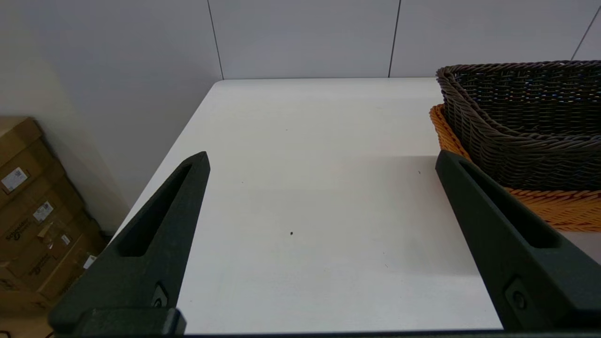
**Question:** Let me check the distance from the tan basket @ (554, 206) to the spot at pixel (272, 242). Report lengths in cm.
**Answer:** 29.1 cm

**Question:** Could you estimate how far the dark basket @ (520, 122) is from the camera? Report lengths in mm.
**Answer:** 432 mm

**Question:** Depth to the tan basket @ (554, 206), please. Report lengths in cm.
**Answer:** 29.0 cm

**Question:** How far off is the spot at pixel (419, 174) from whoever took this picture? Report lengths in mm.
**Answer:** 448 mm

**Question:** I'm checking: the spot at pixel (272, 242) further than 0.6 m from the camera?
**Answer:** nope

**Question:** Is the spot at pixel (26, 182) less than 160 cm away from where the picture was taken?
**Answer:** yep

